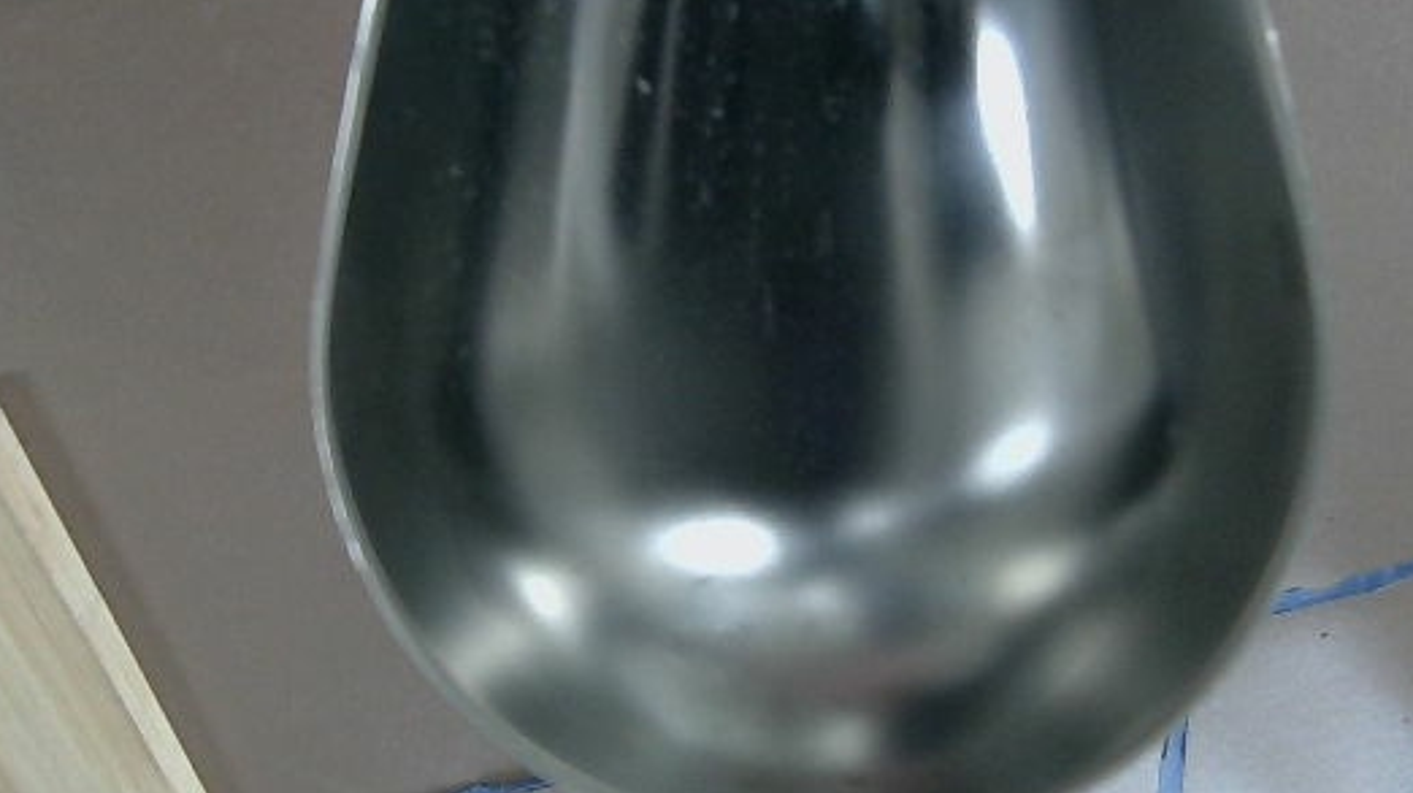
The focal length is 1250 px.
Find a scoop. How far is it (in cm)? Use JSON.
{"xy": [818, 336], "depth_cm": 11.8}
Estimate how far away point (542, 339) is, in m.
0.119
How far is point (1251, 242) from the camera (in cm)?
12.8
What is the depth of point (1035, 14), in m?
0.125
